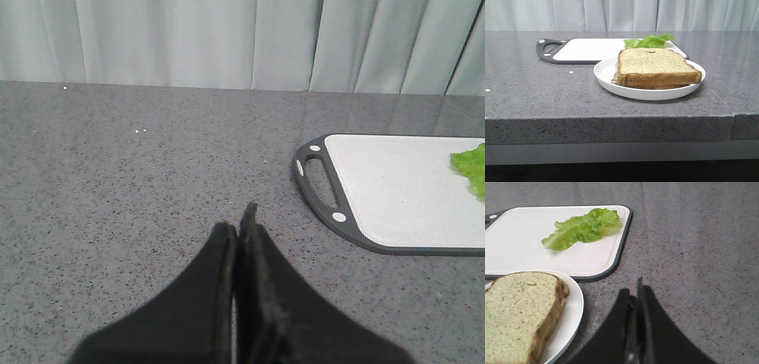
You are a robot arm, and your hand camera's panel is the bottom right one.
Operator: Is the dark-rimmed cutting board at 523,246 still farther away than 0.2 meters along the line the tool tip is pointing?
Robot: Yes.
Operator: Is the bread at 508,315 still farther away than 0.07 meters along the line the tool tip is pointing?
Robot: Yes.
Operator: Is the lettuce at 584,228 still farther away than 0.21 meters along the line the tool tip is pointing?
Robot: Yes.
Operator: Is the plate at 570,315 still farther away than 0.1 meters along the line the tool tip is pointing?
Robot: Yes.
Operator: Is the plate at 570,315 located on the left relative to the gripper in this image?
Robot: Yes.
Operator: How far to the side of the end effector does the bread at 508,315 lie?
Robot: Just about 0.151 meters left.
